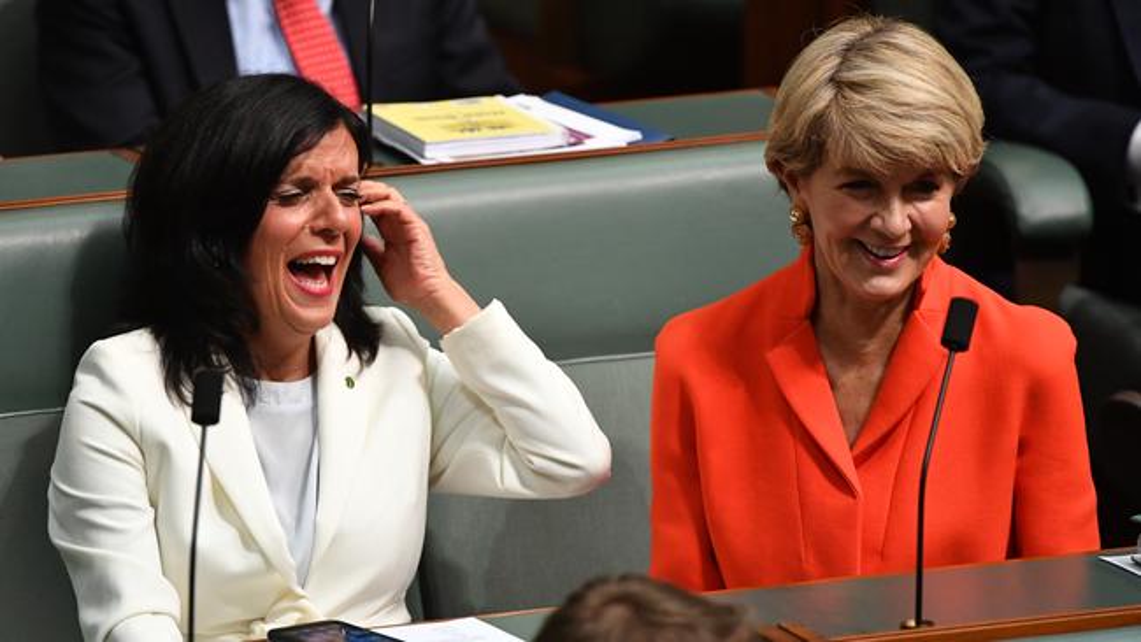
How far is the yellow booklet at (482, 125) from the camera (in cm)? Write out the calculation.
Edges: (375, 137), (558, 125)
Actual size ≈ 16.5 cm
Apparent size = sqrt((558 - 375)^2 + (137 - 125)^2) = 183 px
Focal length ≈ 11810 px
Depth = focal length * actual size / apparent size = 11810 * 16.5 / 183 = 1064.8 cm
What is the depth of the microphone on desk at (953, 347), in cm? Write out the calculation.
Edges: (962, 298), (913, 629)
Actual size ≈ 27.8 cm
Apparent size = sqrt((962 - 913)^2 + (629 - 298)^2) = 335 px
Depth = focal length * actual size / apparent size = 11810 * 27.8 / 335 = 980.1 cm
